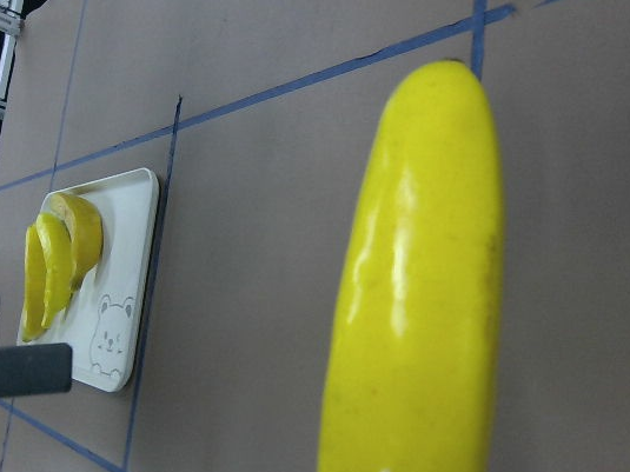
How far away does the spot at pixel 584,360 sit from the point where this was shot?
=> 11.0 inches.
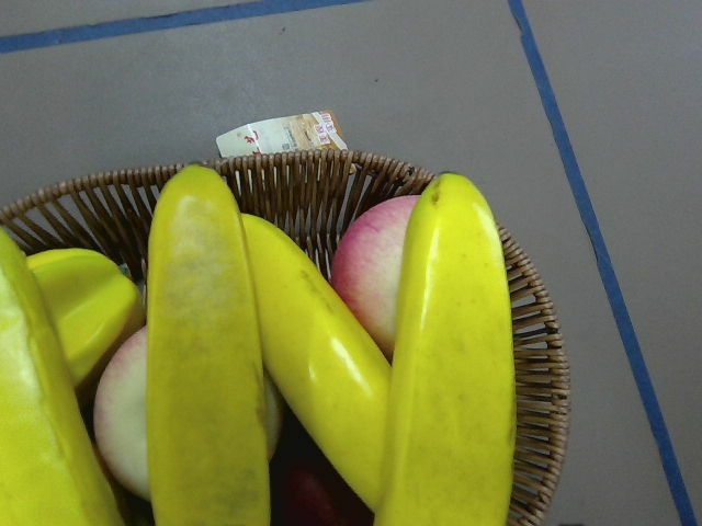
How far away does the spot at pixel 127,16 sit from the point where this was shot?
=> 11.7 inches.
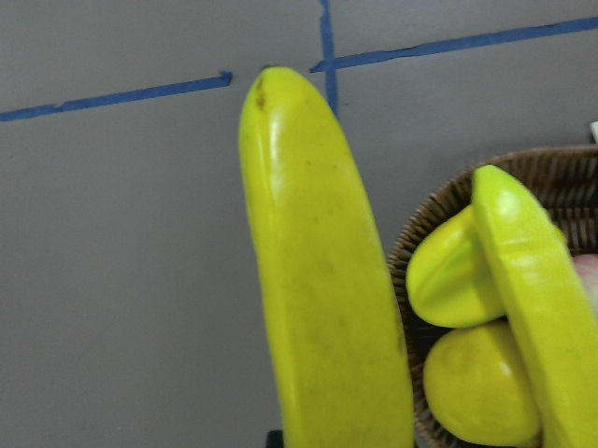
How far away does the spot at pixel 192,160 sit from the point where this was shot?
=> 15.0 inches.
